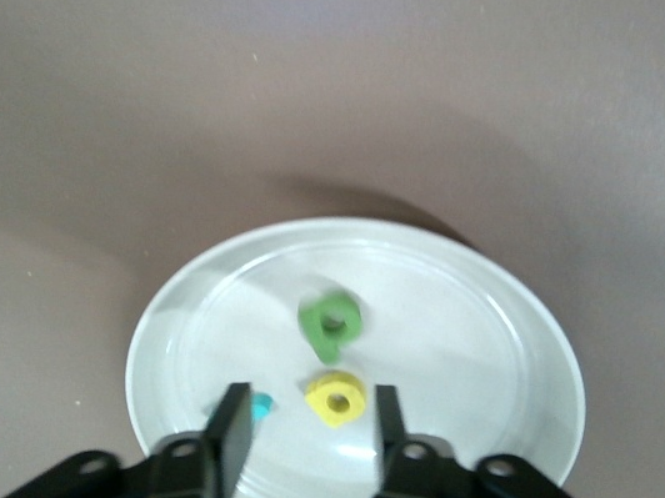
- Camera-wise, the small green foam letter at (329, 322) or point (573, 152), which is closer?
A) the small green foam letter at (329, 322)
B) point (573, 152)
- B
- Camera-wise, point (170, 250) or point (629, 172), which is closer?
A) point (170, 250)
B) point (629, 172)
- B
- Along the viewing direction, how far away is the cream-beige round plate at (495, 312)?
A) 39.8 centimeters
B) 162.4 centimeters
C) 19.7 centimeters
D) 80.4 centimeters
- C
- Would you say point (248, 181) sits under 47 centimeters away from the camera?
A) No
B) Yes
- B
